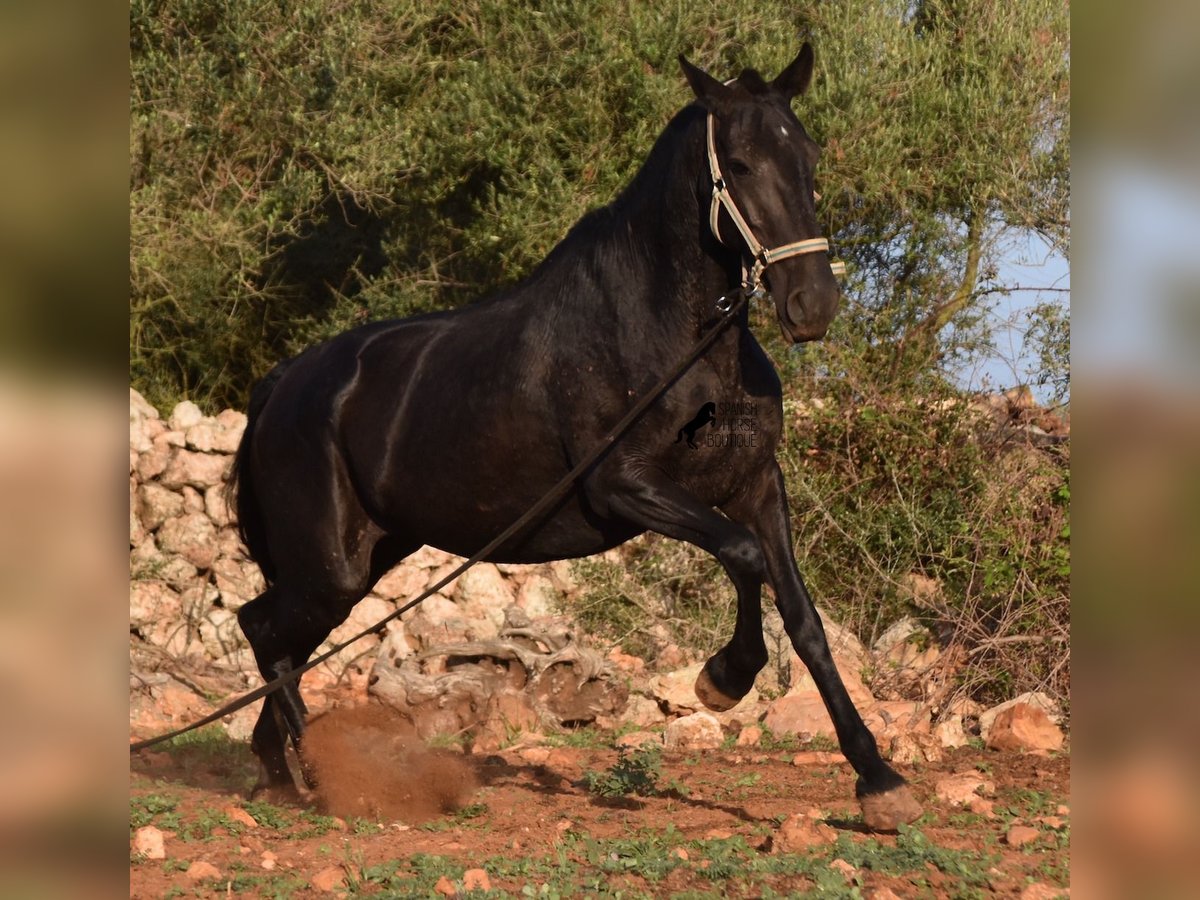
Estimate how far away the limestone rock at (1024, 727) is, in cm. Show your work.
Endpoints: (988, 730), (1064, 737)
Real size ~ 39.4 cm
Size in pixels = sqrt((1064 - 988)**2 + (737 - 730)**2) = 76 px
Focal length ~ 2580 px
Distance from the camera = focal length * real size / size in pixels = 2580 * 39.4 / 76 = 1337.5 cm
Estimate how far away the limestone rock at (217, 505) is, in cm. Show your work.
Endpoints: (211, 486), (224, 527)
Real size ~ 35.7 cm
Size in pixels = sqrt((224 - 211)**2 + (527 - 486)**2) = 43 px
Distance from the camera = focal length * real size / size in pixels = 2580 * 35.7 / 43 = 2142.0 cm
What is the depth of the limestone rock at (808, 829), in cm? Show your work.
Endpoints: (771, 843), (837, 833)
Real size ~ 23.3 cm
Size in pixels = sqrt((837 - 771)**2 + (843 - 833)**2) = 67 px
Distance from the camera = focal length * real size / size in pixels = 2580 * 23.3 / 67 = 897.2 cm
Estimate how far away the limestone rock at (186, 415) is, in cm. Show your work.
Endpoints: (170, 426), (200, 410)
Real size ~ 29.4 cm
Size in pixels = sqrt((200 - 170)**2 + (426 - 410)**2) = 34 px
Distance from the camera = focal length * real size / size in pixels = 2580 * 29.4 / 34 = 2230.9 cm
